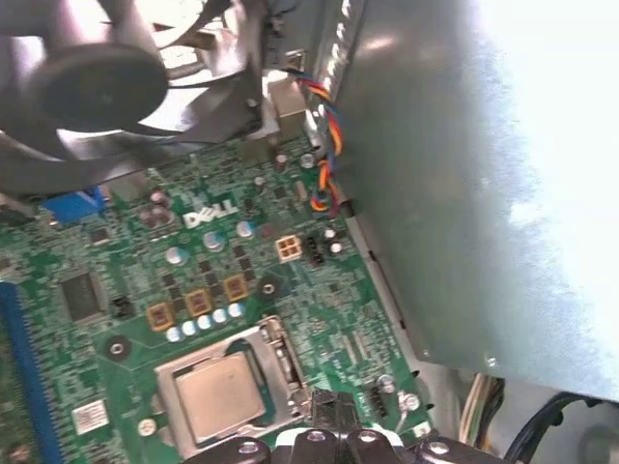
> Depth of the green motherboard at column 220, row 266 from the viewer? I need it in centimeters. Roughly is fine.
20 centimetres
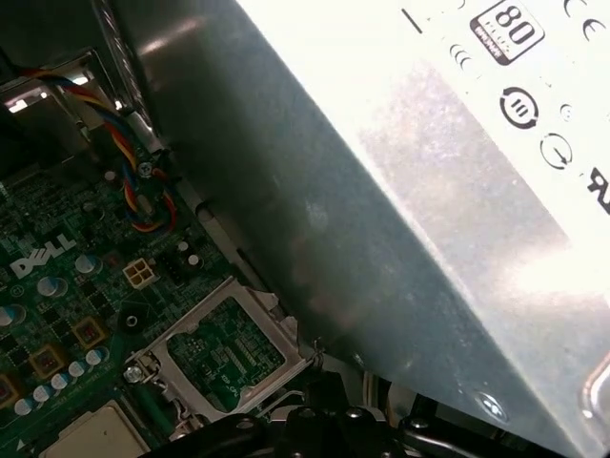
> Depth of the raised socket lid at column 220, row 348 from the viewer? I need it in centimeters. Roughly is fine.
17 centimetres
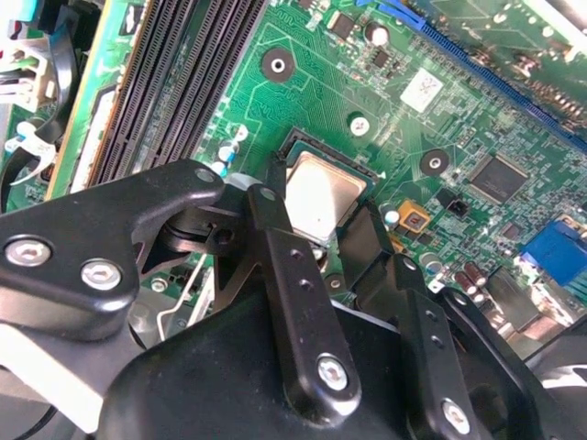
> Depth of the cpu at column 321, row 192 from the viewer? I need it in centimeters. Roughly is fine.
15 centimetres
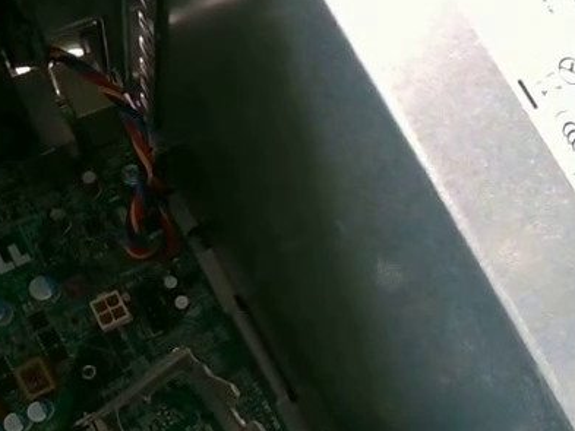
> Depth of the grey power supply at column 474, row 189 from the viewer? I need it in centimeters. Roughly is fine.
8 centimetres
